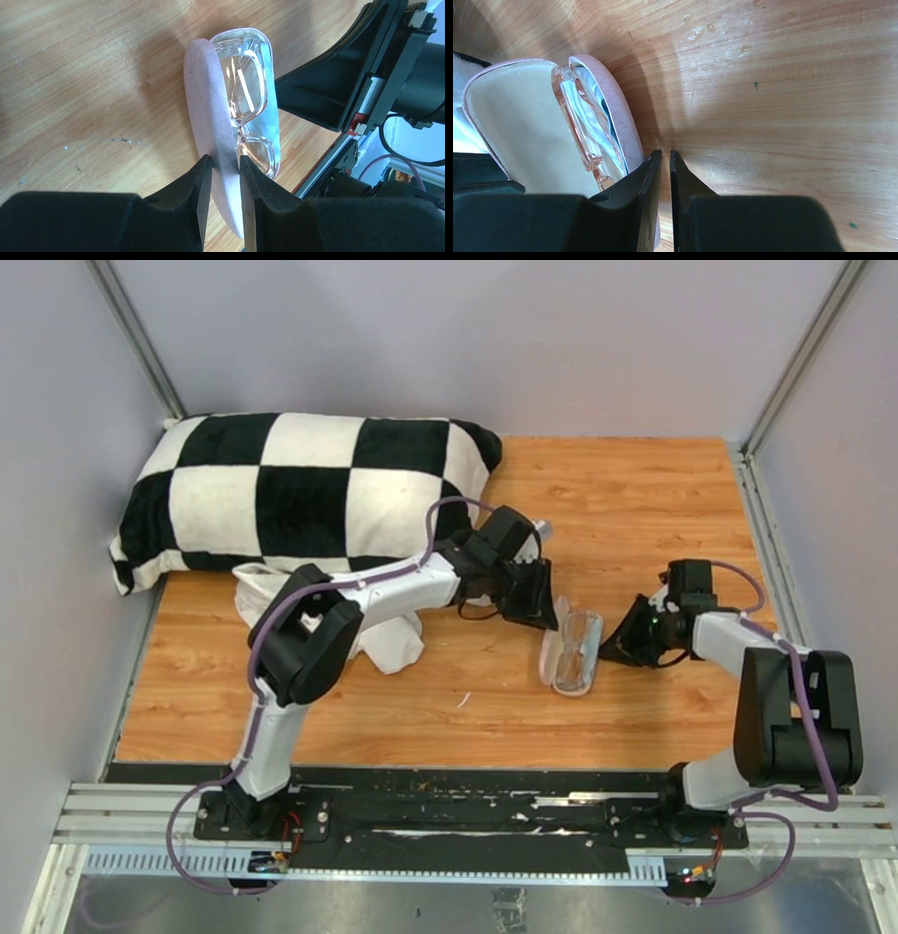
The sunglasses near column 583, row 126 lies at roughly 151 millimetres from the camera.
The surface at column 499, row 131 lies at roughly 151 millimetres from the camera.
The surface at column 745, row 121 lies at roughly 110 millimetres from the camera.
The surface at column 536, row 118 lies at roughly 160 millimetres from the camera.
